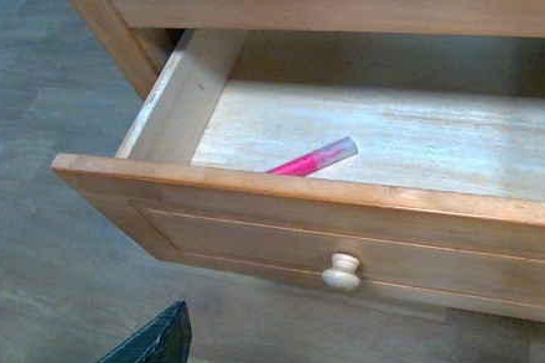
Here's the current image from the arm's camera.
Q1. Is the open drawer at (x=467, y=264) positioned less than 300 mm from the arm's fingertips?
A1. yes

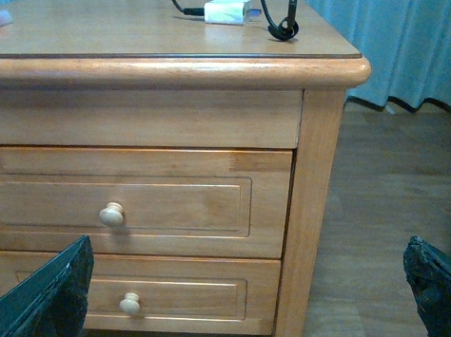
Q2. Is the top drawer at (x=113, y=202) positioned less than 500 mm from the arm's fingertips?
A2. yes

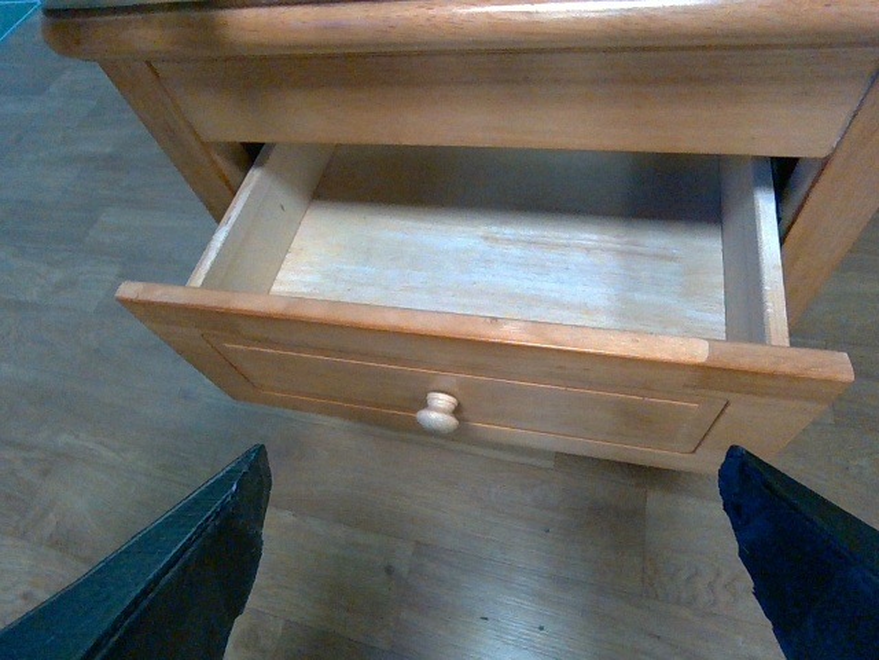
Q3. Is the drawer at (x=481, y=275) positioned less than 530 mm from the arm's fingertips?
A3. yes

